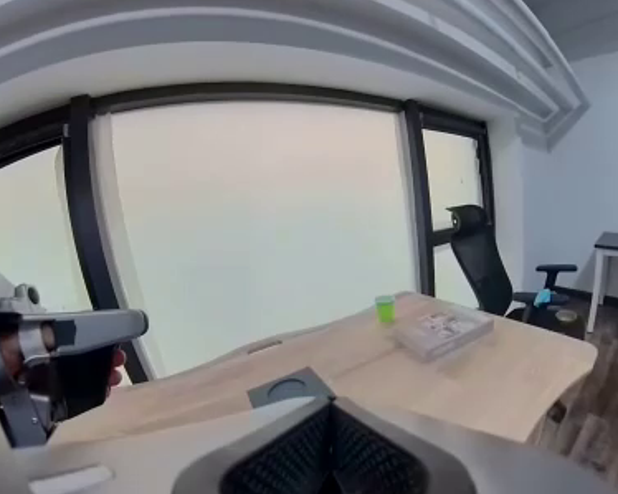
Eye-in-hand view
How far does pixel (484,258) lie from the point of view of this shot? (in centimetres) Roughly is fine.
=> About 123 cm.
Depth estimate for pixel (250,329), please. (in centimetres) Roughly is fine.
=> 119 cm.
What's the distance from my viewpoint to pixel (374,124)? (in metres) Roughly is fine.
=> Approximately 1.41 m.
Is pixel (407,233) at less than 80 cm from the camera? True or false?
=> false
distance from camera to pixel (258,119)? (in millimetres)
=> Estimated at 1147 mm.
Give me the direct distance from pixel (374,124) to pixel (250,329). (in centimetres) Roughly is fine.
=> ~135 cm
